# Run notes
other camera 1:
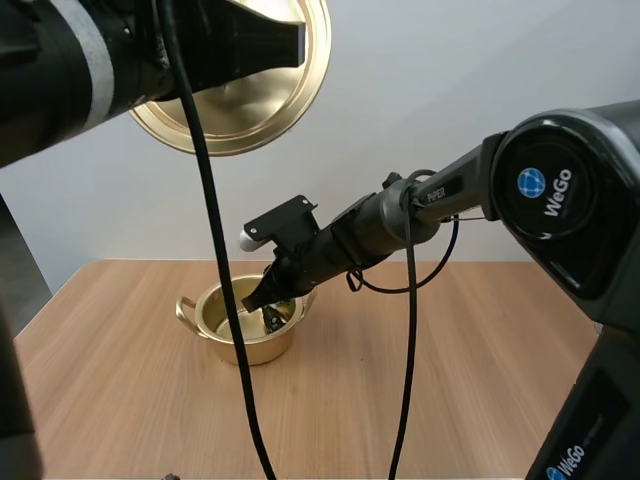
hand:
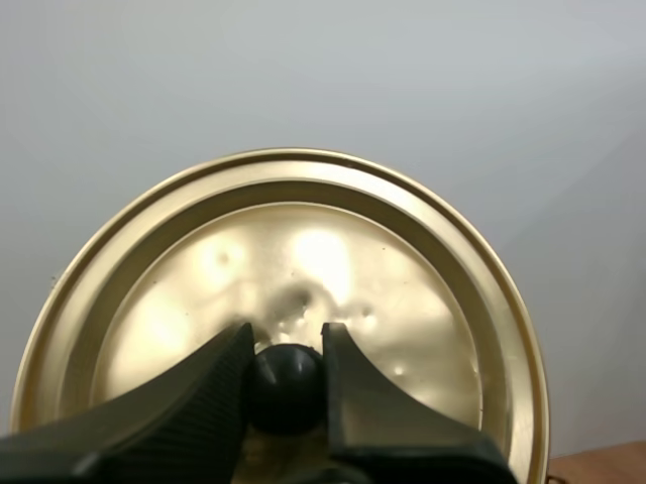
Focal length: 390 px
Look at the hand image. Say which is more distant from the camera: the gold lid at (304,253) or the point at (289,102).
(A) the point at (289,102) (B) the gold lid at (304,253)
(A)
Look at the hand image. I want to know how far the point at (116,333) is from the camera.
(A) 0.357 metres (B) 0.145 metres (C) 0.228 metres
(B)
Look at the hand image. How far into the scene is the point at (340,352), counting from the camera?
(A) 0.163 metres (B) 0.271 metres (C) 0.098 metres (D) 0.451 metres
(C)
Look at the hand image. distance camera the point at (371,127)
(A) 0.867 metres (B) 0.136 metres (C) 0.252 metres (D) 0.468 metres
(D)
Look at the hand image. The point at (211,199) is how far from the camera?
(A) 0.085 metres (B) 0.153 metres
(B)
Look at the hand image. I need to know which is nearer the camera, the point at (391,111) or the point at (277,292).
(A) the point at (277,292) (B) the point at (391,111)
(A)
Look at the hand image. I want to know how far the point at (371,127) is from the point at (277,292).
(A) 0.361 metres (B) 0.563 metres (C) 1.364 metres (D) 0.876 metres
(A)
